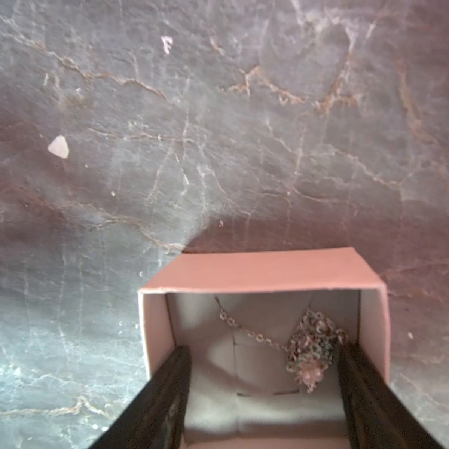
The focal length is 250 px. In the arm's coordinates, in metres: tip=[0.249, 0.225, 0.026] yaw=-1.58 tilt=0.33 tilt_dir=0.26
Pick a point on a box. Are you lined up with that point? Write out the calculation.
Box: at (271, 410)
Spot straight below the gripper: (263, 354)
Error right in the picture ≈ 0.004 m
Error up in the picture ≈ -0.023 m
Picture right, in the arm's axes = (cos(yaw), sin(yaw)) = (cos(-1.58), sin(-1.58)) = (-0.009, -1.000)
Picture up, in the arm's axes = (-sin(yaw), cos(yaw)) = (1.000, -0.009)
Move = error right × picture right + error up × picture up = 0.004 × (-0.009, -1.000) + (-0.023) × (1.000, -0.009) = (-0.023, -0.004) m
Goal = tip + move = (0.249, 0.225) + (-0.023, -0.004) = (0.226, 0.221) m
Distance to move = √((-0.023)² + (-0.004)²) = 0.023 m
Lined up (within 0.02 m)? 0.023 ≥ 0.02, so no
